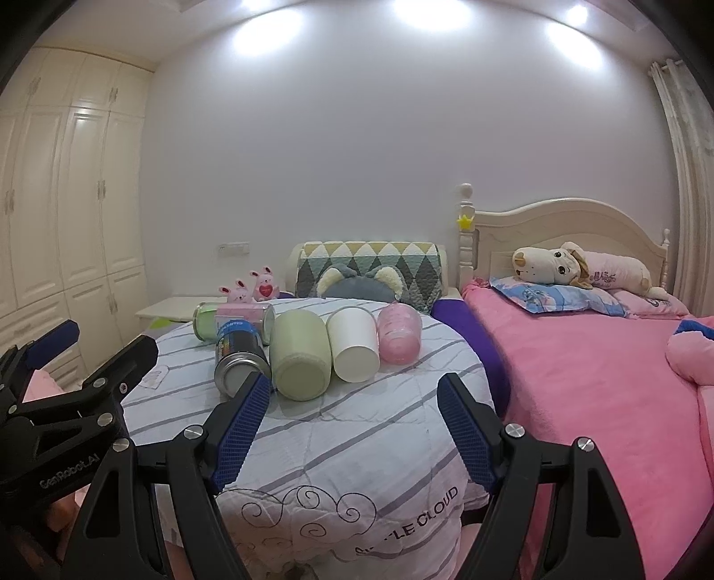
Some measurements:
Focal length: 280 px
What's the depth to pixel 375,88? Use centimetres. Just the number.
109.4
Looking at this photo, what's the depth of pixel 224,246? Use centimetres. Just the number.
154.0
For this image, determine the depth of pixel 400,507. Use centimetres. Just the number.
16.6
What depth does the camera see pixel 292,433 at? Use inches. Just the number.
9.2
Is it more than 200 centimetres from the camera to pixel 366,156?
No
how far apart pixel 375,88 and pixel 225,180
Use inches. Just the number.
39.5
